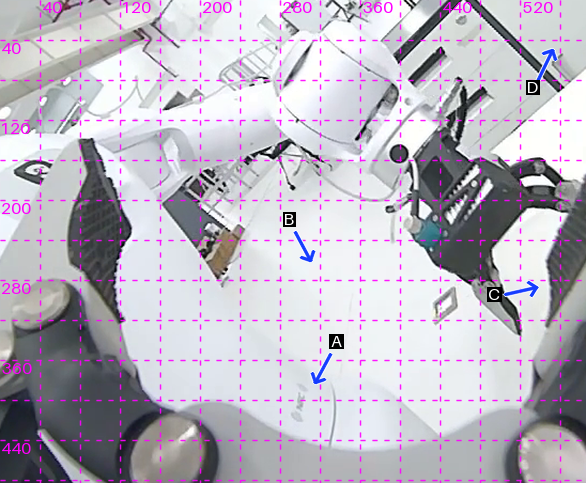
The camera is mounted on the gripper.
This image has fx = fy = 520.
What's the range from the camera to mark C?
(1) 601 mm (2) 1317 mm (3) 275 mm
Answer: (1) 601 mm
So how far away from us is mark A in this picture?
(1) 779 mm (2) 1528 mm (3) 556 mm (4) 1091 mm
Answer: (3) 556 mm
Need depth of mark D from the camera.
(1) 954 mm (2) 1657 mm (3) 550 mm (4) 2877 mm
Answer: (1) 954 mm
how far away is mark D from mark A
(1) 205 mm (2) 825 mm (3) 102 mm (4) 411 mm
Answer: (2) 825 mm
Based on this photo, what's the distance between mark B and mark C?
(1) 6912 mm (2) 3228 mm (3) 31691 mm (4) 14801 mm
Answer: (2) 3228 mm
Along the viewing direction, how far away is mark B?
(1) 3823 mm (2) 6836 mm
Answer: (1) 3823 mm
